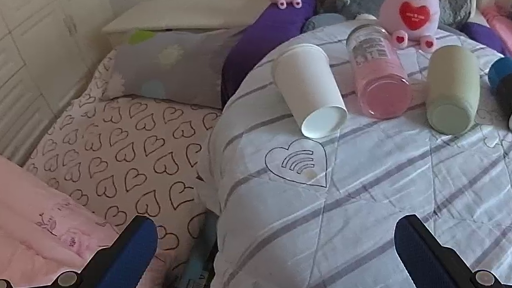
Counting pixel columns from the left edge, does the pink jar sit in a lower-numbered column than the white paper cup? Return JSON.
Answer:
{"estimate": "no"}
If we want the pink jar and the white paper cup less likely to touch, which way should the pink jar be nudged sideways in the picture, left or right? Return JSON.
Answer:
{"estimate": "right"}
